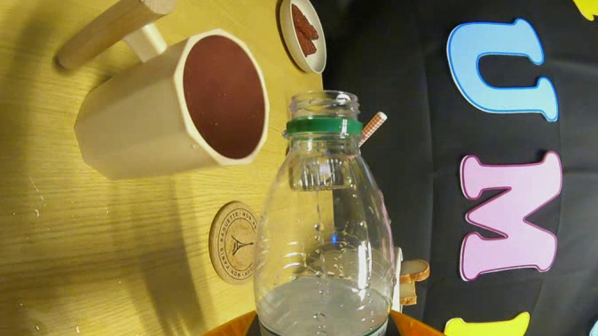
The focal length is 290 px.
Prompt: Give the pixel coordinates of the cup.
Response: x=173, y=104

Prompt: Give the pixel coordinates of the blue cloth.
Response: blue cloth not found

